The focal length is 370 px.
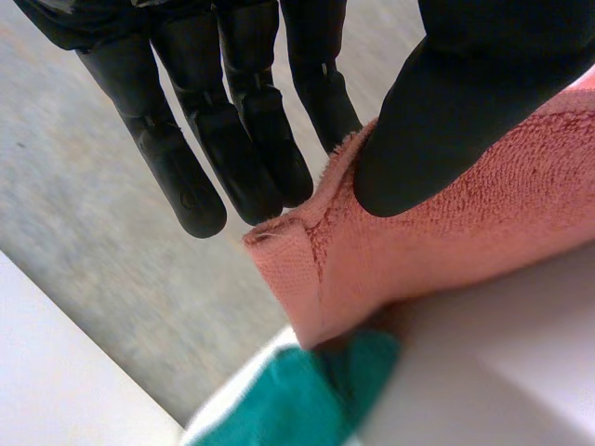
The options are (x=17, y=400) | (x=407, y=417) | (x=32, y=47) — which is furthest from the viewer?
(x=32, y=47)

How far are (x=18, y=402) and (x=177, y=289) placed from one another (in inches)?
9.05

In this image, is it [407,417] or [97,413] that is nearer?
[407,417]

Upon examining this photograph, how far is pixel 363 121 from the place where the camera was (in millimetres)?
582

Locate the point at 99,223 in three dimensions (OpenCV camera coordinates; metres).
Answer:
(-0.298, -0.004, 0.545)

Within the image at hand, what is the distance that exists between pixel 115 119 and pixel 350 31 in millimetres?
386

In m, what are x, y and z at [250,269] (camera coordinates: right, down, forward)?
(-0.075, 0.069, 0.572)

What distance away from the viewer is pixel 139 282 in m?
0.555

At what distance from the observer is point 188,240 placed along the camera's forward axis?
560 millimetres

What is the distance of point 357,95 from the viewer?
1.894 ft

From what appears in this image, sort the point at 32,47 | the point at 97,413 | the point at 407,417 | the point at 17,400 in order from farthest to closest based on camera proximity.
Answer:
the point at 32,47, the point at 97,413, the point at 17,400, the point at 407,417

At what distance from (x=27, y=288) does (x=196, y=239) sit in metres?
0.240

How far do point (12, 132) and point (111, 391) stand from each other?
0.398 m

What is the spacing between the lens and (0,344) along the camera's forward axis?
407 mm

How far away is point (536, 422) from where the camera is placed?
0.171 meters

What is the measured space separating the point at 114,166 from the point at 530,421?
56.5 cm

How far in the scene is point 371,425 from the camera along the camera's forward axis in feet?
0.790

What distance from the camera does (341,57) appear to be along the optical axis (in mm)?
572

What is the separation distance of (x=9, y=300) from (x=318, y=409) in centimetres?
44.1

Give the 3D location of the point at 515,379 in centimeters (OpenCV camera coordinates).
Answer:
(11.7, 8.3, 19.5)

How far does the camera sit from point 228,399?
0.510 metres

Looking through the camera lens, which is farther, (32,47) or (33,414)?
(32,47)

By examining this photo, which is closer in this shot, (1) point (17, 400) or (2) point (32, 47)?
(1) point (17, 400)
